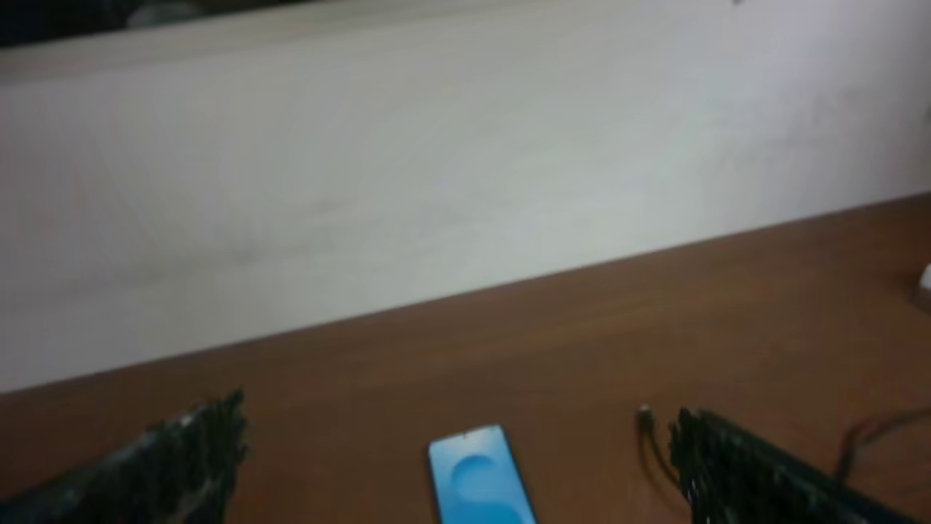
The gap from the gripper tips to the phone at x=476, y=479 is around 0.359 m.
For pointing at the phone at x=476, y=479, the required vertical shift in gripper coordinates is down.
